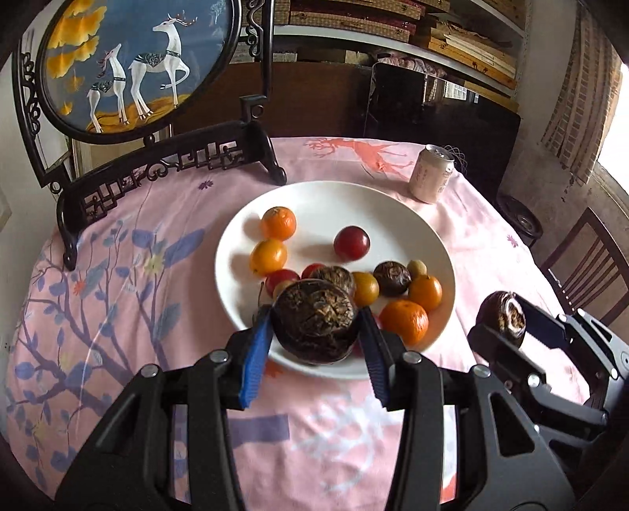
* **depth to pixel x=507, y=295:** 4 in
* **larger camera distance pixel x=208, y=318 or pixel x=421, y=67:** Pixel x=421, y=67
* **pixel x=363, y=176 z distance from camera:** 16 in
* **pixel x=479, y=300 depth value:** 10 in
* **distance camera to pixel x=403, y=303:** 8 in
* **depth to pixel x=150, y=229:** 11 in
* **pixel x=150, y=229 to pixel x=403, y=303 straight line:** 13 in
